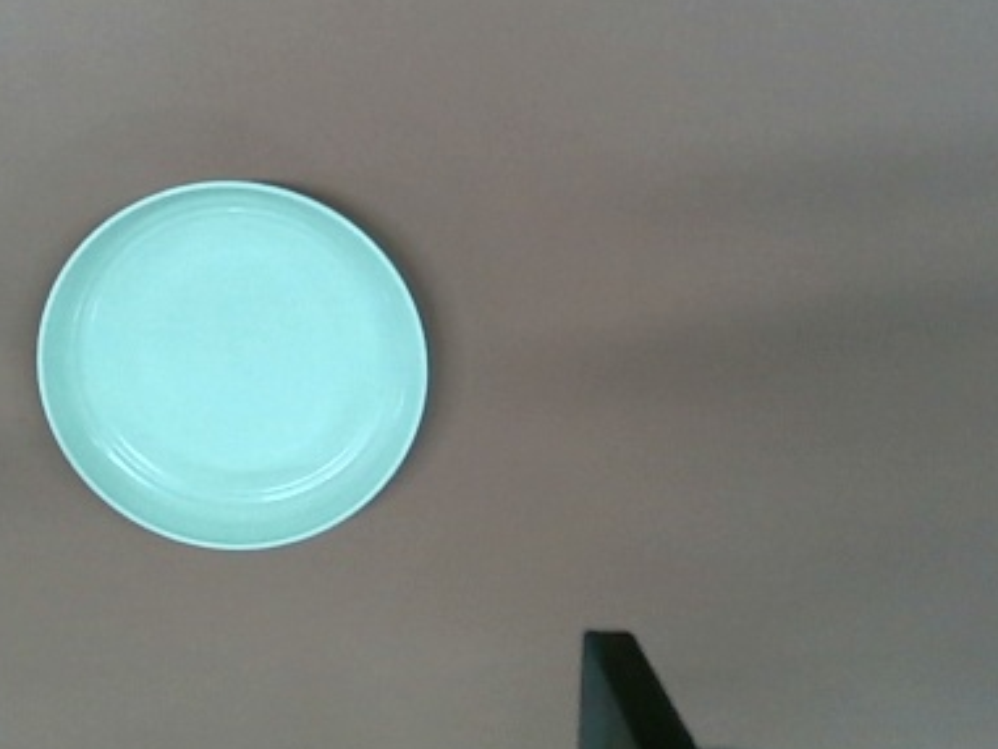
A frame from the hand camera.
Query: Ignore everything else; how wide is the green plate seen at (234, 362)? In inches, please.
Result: I'd put it at 7.9 inches.
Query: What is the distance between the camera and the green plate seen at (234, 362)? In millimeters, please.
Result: About 539 millimeters.
